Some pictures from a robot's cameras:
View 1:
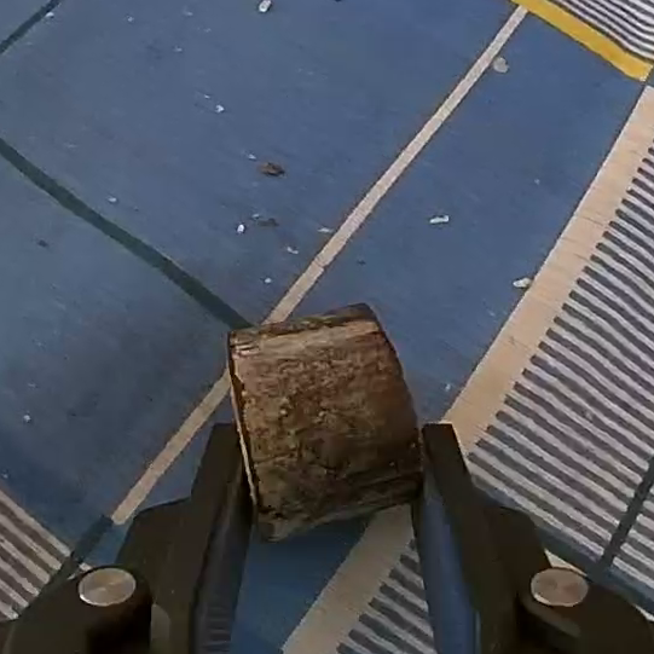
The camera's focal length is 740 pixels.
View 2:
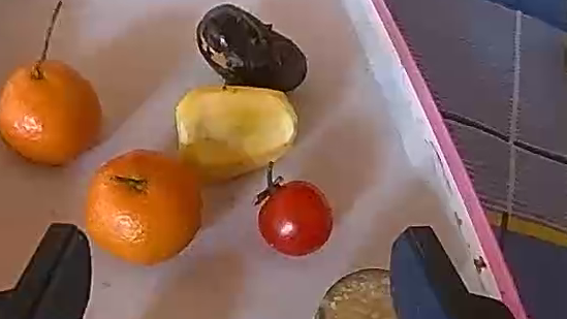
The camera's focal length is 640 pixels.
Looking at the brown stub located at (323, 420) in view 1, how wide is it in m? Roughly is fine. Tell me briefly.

The brown stub located at (323, 420) in view 1: about 0.03 m.

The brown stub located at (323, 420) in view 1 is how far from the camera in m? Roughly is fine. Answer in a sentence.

It's roughly 0.11 m from the lens.

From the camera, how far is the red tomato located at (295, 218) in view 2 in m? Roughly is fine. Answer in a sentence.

The camera is 0.21 m from the red tomato located at (295, 218) in view 2.

